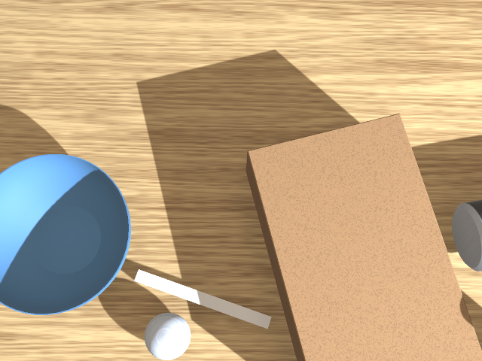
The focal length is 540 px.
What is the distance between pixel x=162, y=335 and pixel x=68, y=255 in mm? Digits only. 132
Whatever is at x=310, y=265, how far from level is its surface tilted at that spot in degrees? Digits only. 0
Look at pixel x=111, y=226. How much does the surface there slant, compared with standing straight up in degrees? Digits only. 51
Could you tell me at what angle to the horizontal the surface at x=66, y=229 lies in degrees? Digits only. 0
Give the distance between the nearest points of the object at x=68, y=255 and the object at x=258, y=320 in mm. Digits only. 24
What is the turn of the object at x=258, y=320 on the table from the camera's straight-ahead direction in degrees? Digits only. 73
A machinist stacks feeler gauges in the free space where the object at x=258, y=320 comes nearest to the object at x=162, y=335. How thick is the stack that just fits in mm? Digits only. 17
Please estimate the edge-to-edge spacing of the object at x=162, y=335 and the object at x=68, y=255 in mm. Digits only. 52
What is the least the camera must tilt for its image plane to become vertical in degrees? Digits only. 77
